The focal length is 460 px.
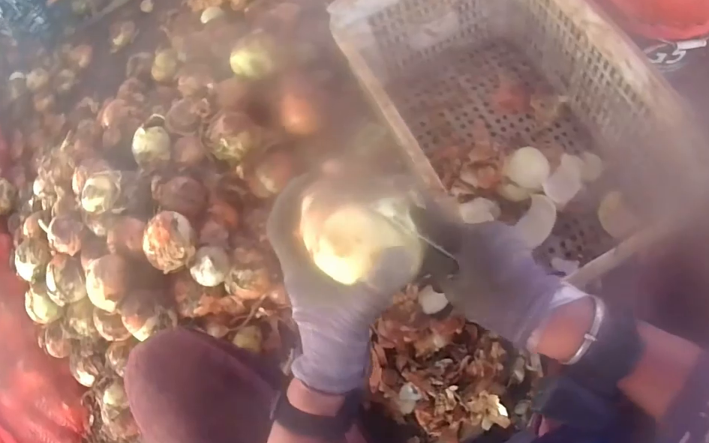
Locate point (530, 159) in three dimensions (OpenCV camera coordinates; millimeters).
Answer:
(290, -103, 717)

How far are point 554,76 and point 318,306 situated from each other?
699 mm

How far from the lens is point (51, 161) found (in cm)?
74.7

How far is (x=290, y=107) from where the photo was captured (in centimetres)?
77.8

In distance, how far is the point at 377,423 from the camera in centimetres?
70.3

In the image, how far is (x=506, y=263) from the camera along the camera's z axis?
0.314 m

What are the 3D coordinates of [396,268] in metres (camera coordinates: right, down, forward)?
(0.028, 0.031, 0.307)

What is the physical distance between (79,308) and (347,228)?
2.174ft

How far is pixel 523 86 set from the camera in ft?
2.673

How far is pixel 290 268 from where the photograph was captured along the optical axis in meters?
0.331

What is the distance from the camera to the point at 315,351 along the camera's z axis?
32.4cm

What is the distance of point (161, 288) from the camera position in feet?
2.259

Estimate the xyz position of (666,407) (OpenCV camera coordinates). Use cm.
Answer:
(23.2, 13.4, 26.3)

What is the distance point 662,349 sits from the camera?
263 millimetres

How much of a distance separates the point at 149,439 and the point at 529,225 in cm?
62.9

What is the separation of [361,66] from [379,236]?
1.205 ft

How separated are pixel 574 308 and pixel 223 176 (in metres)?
0.623
